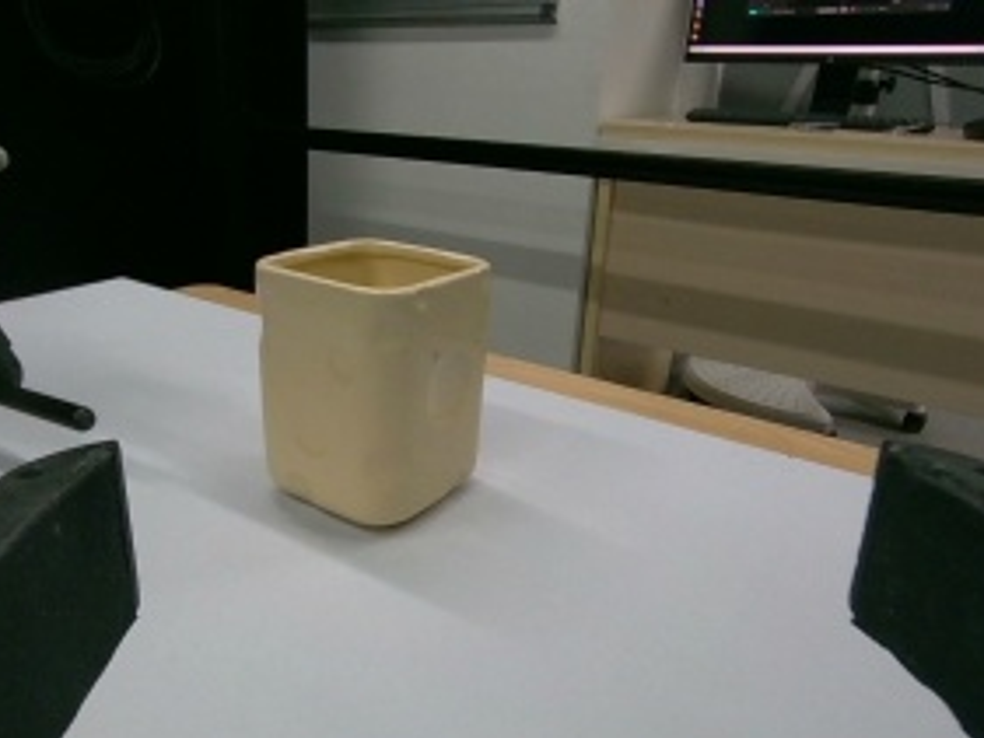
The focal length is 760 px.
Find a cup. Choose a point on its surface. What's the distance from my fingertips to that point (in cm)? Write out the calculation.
Where the fingertips would meet: at (486, 463), depth ≈ 11.2 cm
Cup: at (372, 375), depth ≈ 29.5 cm
Ahead = object depth - fingertip depth = 29.5 - 11.2 = 18.3 cm
Right of the fingertips ≈ -2.9 cm
Down from the fingertips ≈ -2.3 cm
Total distance = √(ahead² + right² + down²) = √(18.3² + (-2.9)² + (-2.3)²) = 18.7 cm
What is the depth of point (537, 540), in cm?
33.1
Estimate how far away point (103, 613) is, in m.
0.08
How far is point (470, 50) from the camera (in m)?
1.50
